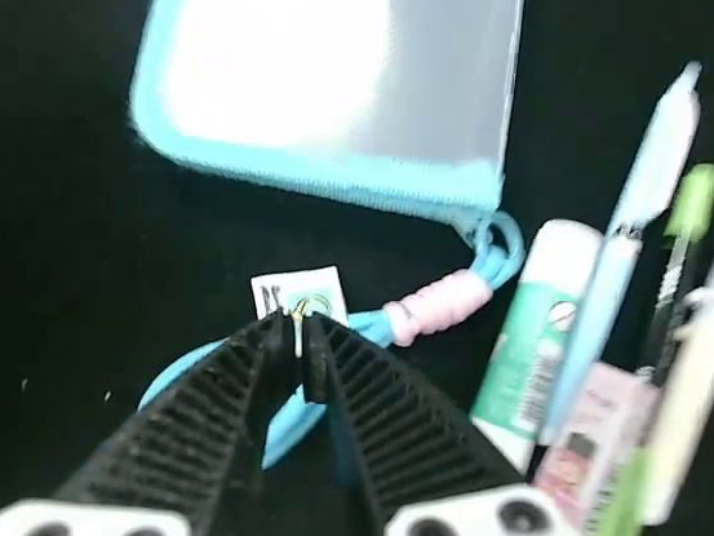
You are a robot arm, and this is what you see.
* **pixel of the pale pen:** (652, 169)
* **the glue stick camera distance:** 7.8 inches
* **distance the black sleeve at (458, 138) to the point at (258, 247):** no black sleeve in this image
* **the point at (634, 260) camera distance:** 8.5 inches
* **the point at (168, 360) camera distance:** 8.0 inches
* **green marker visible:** yes
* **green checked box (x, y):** not in this picture
